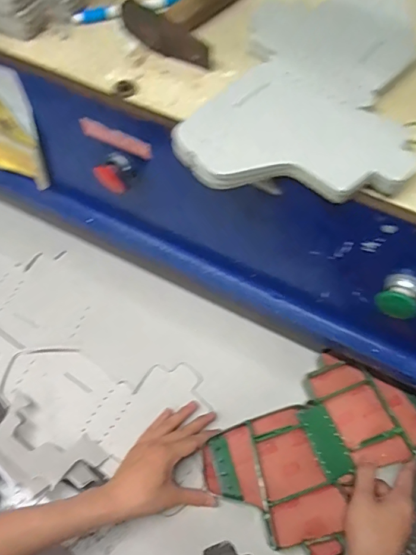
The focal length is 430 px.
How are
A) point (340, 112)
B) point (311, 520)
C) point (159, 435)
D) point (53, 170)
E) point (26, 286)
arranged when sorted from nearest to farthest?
point (340, 112) → point (311, 520) → point (159, 435) → point (53, 170) → point (26, 286)

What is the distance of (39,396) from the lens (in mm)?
596

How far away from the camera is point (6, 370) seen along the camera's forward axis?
61.3 cm

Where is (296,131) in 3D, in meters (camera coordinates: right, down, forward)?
(0.079, -0.124, 0.411)

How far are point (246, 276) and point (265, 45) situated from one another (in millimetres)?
239

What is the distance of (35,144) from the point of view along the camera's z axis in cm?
56.8

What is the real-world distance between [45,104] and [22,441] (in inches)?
16.18

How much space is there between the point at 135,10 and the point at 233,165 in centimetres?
23.0

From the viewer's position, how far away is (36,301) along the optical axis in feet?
2.22

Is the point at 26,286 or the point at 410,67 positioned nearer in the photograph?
the point at 410,67

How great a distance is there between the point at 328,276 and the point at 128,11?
0.34m

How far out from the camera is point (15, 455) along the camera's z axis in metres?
0.52

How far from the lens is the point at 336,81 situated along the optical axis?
44.4 cm

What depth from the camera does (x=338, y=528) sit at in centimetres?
47.1

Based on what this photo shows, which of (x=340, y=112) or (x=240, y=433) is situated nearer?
(x=340, y=112)

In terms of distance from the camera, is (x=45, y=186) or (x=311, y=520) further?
(x=45, y=186)

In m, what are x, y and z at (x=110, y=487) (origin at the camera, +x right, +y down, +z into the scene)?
(-0.116, 0.250, 0.482)

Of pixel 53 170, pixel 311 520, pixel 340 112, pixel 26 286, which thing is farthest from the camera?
pixel 26 286

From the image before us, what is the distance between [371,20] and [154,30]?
0.22m

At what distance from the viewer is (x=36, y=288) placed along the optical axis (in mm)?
688

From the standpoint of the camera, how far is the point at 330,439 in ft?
1.75

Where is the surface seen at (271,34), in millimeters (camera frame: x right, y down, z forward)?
(64, -236, 484)

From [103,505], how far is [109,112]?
1.378 feet
